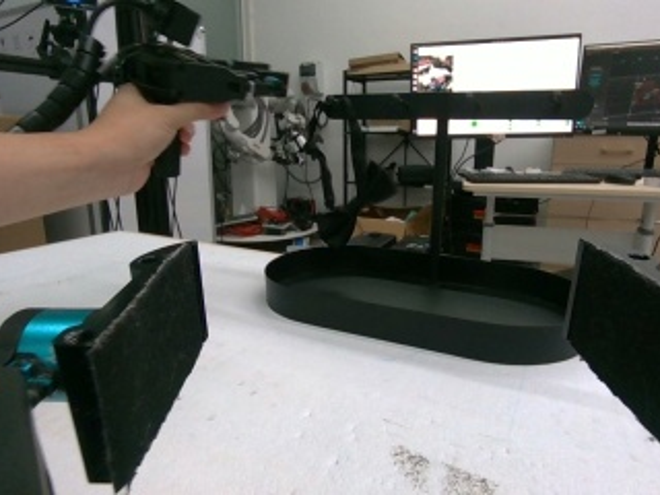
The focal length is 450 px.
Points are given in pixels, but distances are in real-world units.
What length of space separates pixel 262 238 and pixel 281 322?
2.60 meters

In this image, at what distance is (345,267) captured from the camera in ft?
1.69

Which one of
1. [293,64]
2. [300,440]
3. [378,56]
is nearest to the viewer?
[300,440]

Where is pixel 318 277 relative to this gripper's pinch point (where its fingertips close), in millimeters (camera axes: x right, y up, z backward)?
(-23, -27, -391)

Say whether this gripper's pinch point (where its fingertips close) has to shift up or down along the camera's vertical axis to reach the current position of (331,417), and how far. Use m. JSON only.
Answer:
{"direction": "down", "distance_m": 0.091}

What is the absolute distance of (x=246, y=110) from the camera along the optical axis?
2.96 metres

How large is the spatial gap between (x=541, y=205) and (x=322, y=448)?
2481 mm

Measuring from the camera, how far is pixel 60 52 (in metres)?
1.25

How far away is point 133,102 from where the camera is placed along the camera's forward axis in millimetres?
358

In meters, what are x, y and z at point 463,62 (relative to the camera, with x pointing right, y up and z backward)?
(0.501, 0.695, -1.672)

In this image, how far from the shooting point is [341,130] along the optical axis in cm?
348.5

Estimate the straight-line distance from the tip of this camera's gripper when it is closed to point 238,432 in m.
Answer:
0.17

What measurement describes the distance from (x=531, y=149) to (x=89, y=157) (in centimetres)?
282.9

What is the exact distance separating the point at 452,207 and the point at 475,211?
0.14 metres

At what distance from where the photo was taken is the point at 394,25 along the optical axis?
123.36 inches

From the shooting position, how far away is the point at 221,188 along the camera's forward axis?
3.12 m

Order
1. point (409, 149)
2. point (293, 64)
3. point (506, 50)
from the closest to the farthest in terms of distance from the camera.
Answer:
point (506, 50), point (409, 149), point (293, 64)

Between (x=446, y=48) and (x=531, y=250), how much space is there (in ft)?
2.83

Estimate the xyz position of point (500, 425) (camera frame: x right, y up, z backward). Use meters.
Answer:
(0.095, -0.100, -0.248)

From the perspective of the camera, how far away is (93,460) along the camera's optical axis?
0.209 feet

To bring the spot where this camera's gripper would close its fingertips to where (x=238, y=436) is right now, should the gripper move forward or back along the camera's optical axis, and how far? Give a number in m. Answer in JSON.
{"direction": "forward", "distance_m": 0.130}

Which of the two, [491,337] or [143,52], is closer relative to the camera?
[491,337]

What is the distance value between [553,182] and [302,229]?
1.93 metres

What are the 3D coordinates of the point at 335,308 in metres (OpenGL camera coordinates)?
(0.004, -0.050, -0.367)

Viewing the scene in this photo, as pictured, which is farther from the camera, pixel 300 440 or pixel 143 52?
pixel 143 52

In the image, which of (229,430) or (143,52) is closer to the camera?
(229,430)

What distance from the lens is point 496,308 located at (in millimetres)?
416
